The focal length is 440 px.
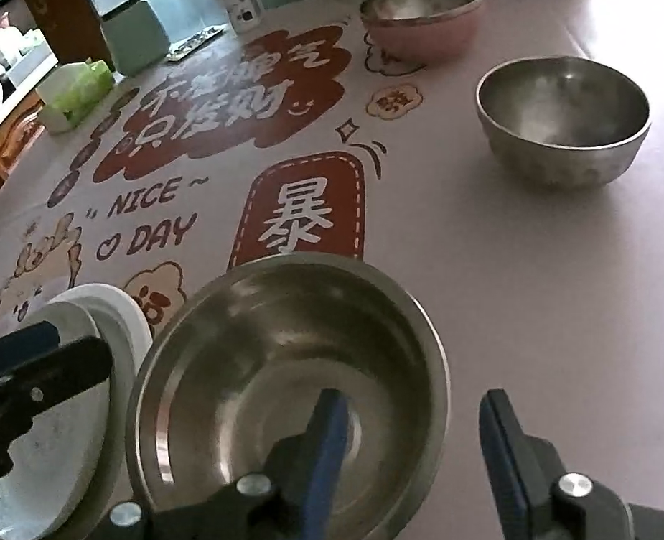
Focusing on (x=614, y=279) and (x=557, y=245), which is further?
(x=557, y=245)

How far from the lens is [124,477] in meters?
0.206

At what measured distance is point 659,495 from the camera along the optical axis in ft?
0.436

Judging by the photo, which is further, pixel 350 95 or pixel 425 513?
pixel 350 95

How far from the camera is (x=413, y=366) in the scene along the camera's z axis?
6.92 inches

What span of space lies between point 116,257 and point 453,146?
296 millimetres

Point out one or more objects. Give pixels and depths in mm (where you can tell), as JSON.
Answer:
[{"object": "deeper steel bowl", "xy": [562, 131], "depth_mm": 254}, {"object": "pink bowl", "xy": [422, 16]}]

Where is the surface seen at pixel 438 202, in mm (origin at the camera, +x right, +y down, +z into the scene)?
(68, -44, 276)

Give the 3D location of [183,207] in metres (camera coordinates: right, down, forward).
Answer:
(-0.130, -0.054, 0.364)

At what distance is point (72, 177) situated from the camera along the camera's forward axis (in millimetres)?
513

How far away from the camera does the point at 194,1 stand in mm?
716

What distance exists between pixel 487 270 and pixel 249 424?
0.155 m

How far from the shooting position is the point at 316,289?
0.696 ft

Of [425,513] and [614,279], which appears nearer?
[425,513]

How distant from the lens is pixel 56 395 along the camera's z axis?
0.134 m

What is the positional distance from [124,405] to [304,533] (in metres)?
0.206

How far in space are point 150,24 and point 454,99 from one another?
2.005ft

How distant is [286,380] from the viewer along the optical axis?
22.6cm
